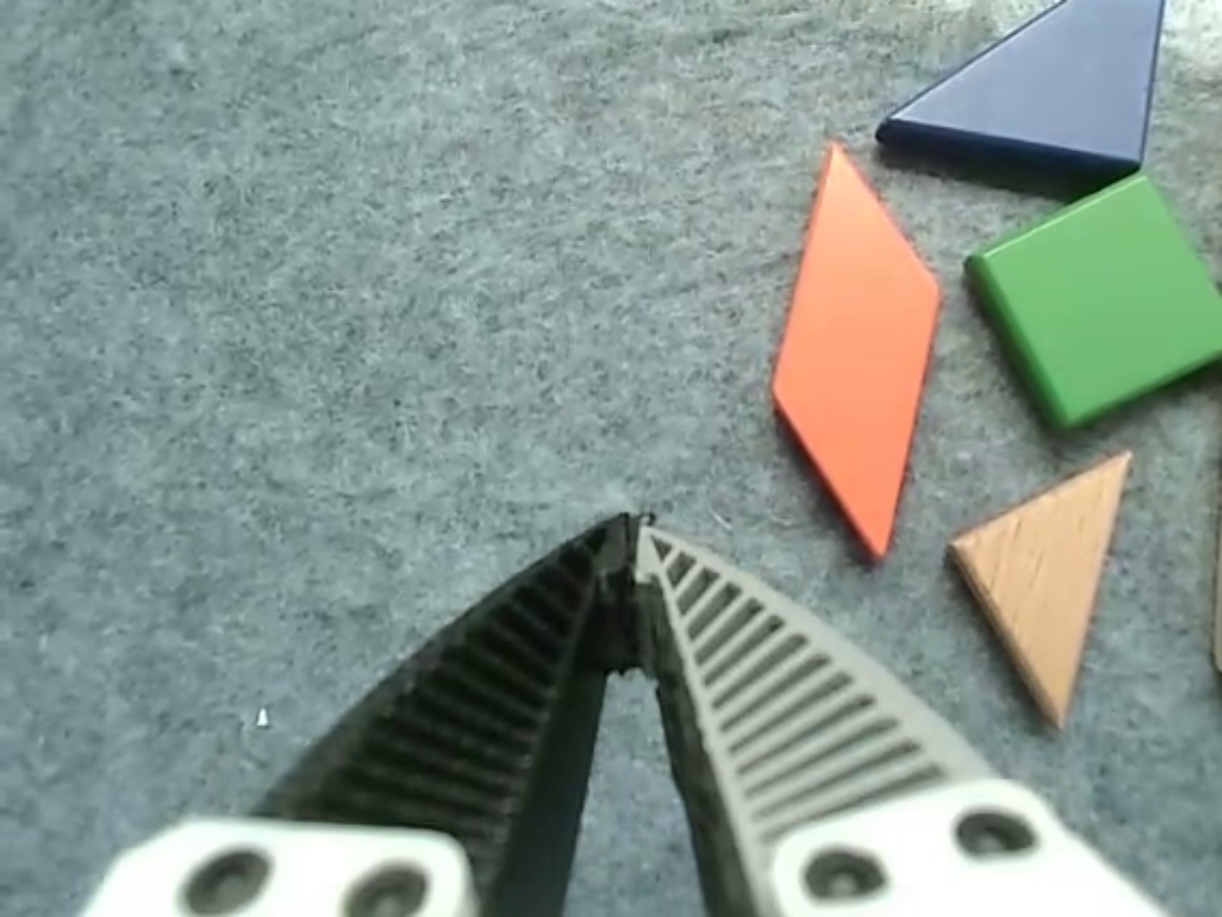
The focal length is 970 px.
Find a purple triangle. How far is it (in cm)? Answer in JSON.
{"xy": [1055, 69], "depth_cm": 17.7}
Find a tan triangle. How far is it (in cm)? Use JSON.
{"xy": [1048, 562], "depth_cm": 16.4}
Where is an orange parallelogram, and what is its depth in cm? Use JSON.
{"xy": [857, 343], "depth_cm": 17.1}
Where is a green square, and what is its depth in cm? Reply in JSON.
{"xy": [1104, 298], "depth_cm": 17.0}
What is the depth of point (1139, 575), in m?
0.171
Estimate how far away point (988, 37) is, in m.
0.188
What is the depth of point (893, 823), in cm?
7.5
